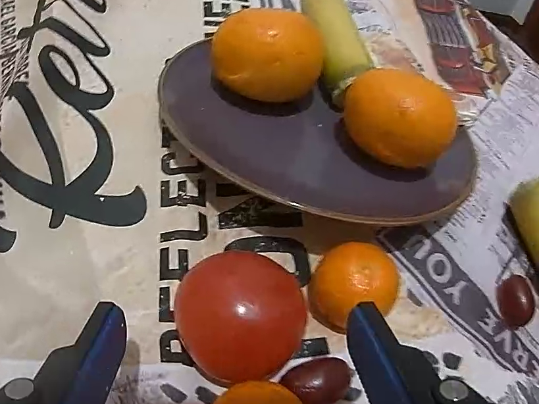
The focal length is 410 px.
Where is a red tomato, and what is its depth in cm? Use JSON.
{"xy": [239, 304], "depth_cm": 13.0}
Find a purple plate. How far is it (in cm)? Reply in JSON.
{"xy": [294, 152], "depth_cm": 21.3}
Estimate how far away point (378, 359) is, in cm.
8.7
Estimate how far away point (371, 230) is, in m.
0.20
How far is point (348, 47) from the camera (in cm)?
24.1
